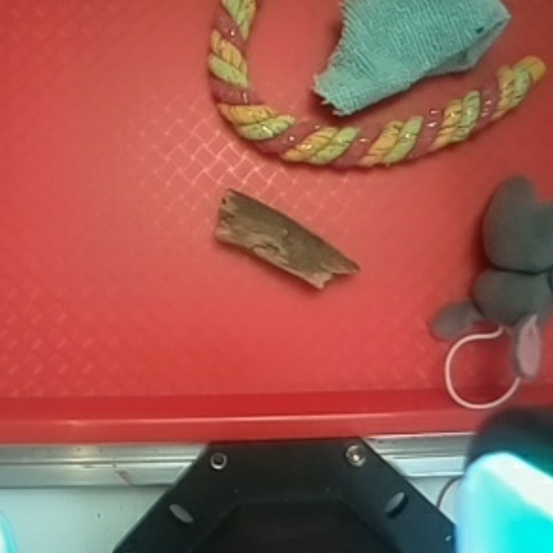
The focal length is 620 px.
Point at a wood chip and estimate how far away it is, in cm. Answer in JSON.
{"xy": [286, 239], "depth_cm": 27.6}
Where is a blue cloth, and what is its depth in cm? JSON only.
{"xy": [407, 40], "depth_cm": 26.7}
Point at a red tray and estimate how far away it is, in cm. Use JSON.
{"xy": [10, 196], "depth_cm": 28.7}
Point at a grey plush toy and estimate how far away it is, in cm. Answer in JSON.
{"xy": [523, 256], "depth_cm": 26.0}
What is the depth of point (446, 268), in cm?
29.0
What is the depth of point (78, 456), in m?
0.29
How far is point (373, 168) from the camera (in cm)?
29.0
